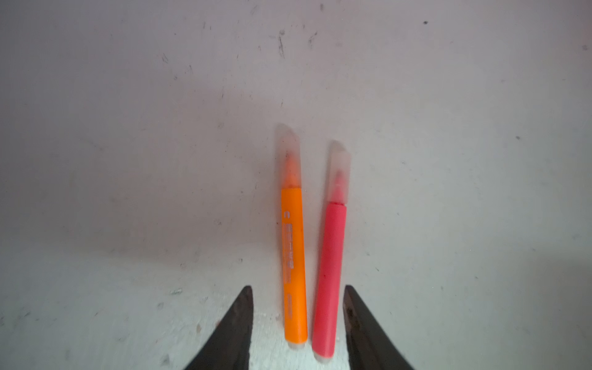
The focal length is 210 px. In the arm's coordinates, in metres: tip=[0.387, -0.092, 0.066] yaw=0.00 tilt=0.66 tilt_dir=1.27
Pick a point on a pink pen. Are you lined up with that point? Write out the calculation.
Pink pen: pixel (331, 253)
Spot straight below the gripper: (282, 272)
Gap right in the picture: about 0.035 m
Gap up in the picture: about 0.011 m
Picture right, in the arm's axes = (cos(yaw), sin(yaw)) = (cos(0.00), sin(0.00)) = (1.000, 0.000)
Picture up, in the arm's axes = (-sin(yaw), cos(yaw)) = (0.000, 1.000)
Move = gap right * picture right + gap up * picture up = 0.035 * (1.000, 0.000) + 0.011 * (0.000, 1.000) = (0.035, 0.011) m
Goal = tip + move = (0.387, -0.092) + (0.035, 0.011) = (0.422, -0.081) m
Length of the move = sqrt(0.035^2 + 0.011^2) = 0.037 m
Lined up (within 0.02 m)? 0.037 >= 0.02, so no
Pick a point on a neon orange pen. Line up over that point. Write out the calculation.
Neon orange pen: pixel (293, 234)
Spot straight below the gripper: (282, 272)
Gap right in the picture: about 0.007 m
Gap up in the picture: about 0.024 m
Picture right, in the arm's axes = (cos(yaw), sin(yaw)) = (cos(0.00), sin(0.00)) = (1.000, 0.000)
Picture up, in the arm's axes = (-sin(yaw), cos(yaw)) = (0.000, 1.000)
Move = gap right * picture right + gap up * picture up = 0.007 * (1.000, 0.000) + 0.024 * (0.000, 1.000) = (0.007, 0.024) m
Goal = tip + move = (0.387, -0.092) + (0.007, 0.024) = (0.394, -0.068) m
Length of the move = sqrt(0.007^2 + 0.024^2) = 0.025 m
Already lined up (within 0.02 m)? 0.025 >= 0.02, so no
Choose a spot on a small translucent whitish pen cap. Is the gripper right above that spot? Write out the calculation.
Small translucent whitish pen cap: pixel (338, 189)
Spot straight below the gripper: (282, 272)
Gap right in the picture: about 0.043 m
Gap up in the picture: about 0.054 m
Picture right, in the arm's axes = (cos(yaw), sin(yaw)) = (cos(0.00), sin(0.00)) = (1.000, 0.000)
Picture up, in the arm's axes = (-sin(yaw), cos(yaw)) = (0.000, 1.000)
Move = gap right * picture right + gap up * picture up = 0.043 * (1.000, 0.000) + 0.054 * (0.000, 1.000) = (0.043, 0.054) m
Goal = tip + move = (0.387, -0.092) + (0.043, 0.054) = (0.430, -0.038) m
Length of the move = sqrt(0.043^2 + 0.054^2) = 0.069 m
Lined up (within 0.02 m)? 0.069 >= 0.02, so no
